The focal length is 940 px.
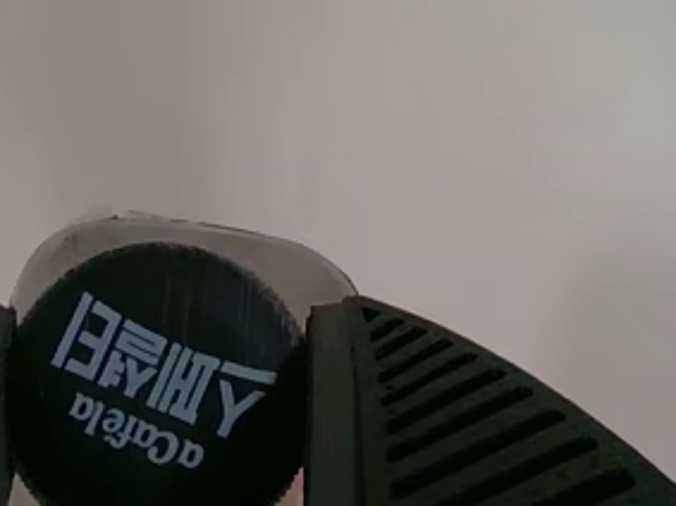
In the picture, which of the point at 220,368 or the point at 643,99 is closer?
the point at 220,368

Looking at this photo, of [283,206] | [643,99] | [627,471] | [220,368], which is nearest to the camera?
[627,471]

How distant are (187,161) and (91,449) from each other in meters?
0.24

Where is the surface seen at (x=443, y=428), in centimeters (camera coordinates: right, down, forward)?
(1.1, 1.8, 9.9)

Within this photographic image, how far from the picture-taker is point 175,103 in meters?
0.34

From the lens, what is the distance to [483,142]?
13.88 inches

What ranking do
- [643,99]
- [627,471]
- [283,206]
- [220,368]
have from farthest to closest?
[643,99]
[283,206]
[220,368]
[627,471]

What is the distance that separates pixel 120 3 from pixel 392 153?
0.12 metres

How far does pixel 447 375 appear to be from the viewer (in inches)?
4.28

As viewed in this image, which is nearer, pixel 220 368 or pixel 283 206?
pixel 220 368

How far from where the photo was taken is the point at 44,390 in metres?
0.11

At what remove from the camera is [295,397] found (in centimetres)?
11.7

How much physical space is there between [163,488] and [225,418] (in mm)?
11

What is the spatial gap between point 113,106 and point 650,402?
0.714 feet

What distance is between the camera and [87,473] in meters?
0.11

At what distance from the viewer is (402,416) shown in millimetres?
101

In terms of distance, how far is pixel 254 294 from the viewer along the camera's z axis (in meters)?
0.12

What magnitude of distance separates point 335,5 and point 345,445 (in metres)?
0.29

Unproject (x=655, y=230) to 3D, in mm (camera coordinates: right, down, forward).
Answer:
(113, -8, 349)

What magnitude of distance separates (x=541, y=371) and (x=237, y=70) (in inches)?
6.09

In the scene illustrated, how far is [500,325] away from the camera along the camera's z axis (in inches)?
13.13

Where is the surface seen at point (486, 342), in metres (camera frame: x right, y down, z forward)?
(0.050, 0.031, 0.331)

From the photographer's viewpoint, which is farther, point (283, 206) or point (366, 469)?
point (283, 206)
